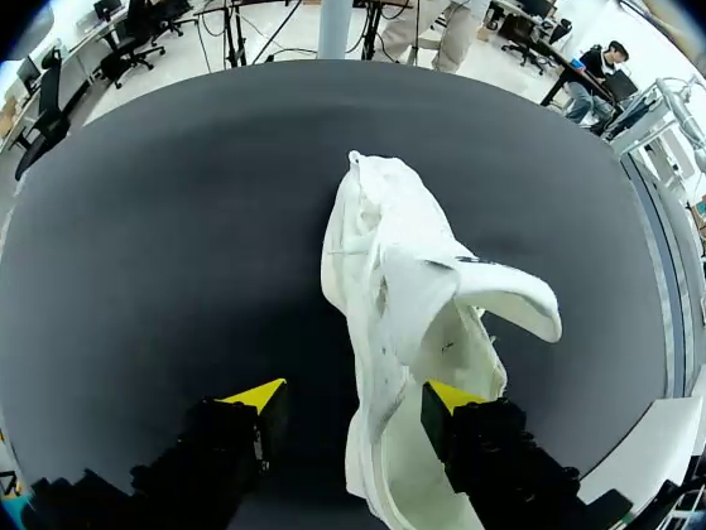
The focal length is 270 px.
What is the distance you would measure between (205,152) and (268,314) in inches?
7.91

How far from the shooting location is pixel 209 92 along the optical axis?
286 millimetres

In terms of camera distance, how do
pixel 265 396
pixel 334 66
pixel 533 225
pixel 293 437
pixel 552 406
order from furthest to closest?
pixel 334 66 → pixel 533 225 → pixel 552 406 → pixel 293 437 → pixel 265 396

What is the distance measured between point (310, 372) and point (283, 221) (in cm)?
13.2

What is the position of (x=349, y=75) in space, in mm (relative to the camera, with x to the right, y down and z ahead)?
(-7, -279, 319)

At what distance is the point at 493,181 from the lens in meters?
0.281

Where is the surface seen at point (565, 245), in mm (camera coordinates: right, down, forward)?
(279, -31, 270)

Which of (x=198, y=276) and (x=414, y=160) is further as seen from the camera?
(x=414, y=160)

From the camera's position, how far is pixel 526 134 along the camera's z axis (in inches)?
13.26

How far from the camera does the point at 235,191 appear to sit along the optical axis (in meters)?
0.237

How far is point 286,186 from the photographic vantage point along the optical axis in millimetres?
244

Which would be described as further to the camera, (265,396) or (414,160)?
(414,160)

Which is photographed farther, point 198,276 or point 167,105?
point 167,105

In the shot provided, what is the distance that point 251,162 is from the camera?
24.9 cm

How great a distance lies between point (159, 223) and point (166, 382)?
0.508 ft

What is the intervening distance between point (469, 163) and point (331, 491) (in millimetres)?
370

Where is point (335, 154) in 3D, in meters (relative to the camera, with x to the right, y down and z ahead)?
(-0.019, -0.116, 0.262)

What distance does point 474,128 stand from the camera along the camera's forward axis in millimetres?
313

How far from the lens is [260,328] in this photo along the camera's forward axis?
201 millimetres

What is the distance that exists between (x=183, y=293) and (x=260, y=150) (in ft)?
0.538

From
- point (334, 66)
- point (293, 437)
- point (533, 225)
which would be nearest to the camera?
point (293, 437)

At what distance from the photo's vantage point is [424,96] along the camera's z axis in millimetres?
321

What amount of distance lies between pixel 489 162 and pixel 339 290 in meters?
0.257
